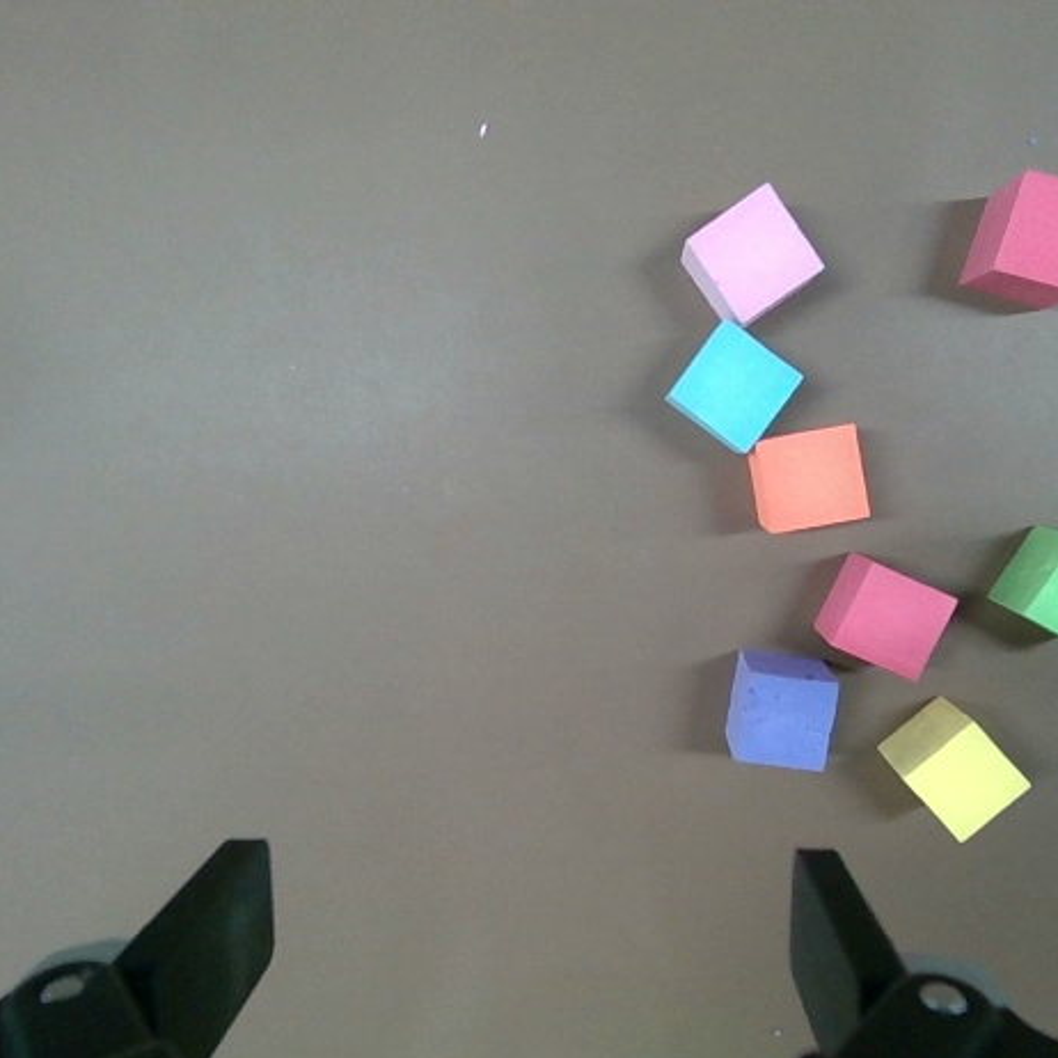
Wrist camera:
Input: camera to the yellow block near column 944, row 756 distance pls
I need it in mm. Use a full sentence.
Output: Looking through the camera, the yellow block near column 944, row 756 is about 569 millimetres away.
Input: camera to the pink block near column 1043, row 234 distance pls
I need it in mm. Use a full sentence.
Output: Looking through the camera, the pink block near column 1043, row 234 is about 527 millimetres away.
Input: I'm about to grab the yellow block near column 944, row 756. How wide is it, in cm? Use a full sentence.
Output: The yellow block near column 944, row 756 has a width of 7.8 centimetres.
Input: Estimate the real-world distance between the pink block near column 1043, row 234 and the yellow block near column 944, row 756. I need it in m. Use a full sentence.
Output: The estimated distance from the yellow block near column 944, row 756 to the pink block near column 1043, row 234 is 0.327 metres.
